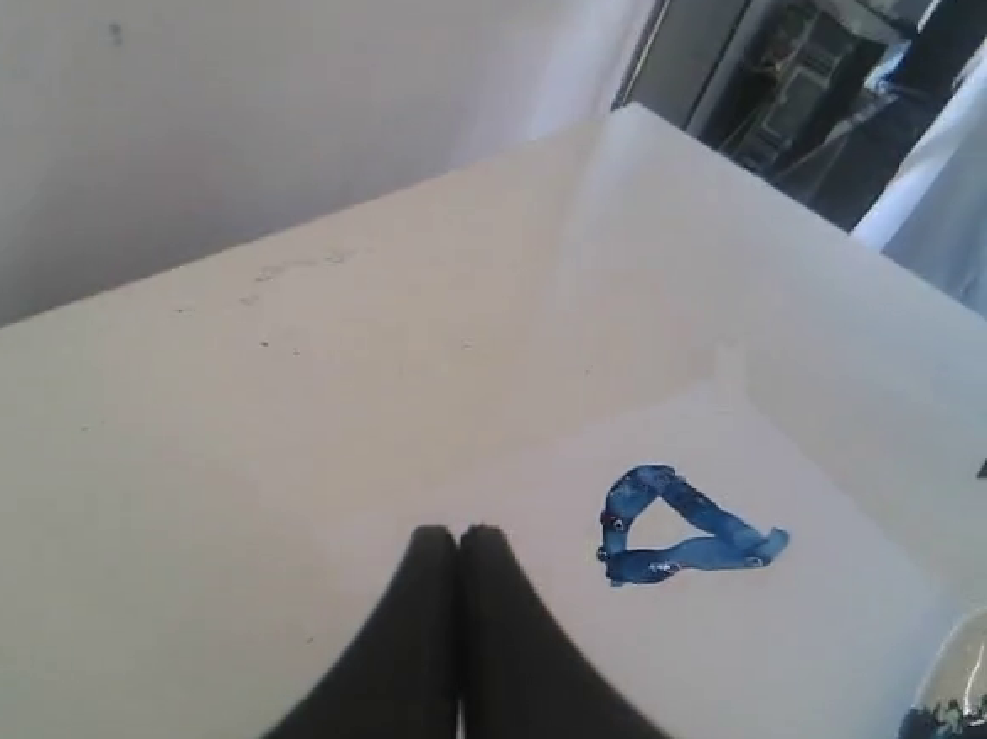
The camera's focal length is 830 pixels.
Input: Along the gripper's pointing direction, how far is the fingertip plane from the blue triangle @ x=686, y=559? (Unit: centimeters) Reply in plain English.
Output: The along-axis distance from the fingertips to the blue triangle @ x=686, y=559 works out to 24.2 cm.
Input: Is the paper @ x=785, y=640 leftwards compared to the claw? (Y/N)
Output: N.
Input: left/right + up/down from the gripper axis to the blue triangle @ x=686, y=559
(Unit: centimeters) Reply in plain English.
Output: To line the gripper up with the blue triangle @ x=686, y=559 in its own frame, it should move 11.4 cm to the right and 15.5 cm down.
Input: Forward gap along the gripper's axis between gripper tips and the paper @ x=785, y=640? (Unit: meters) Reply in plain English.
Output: In the gripper's forward direction, the gap from the tips to the paper @ x=785, y=640 measures 0.214 m.
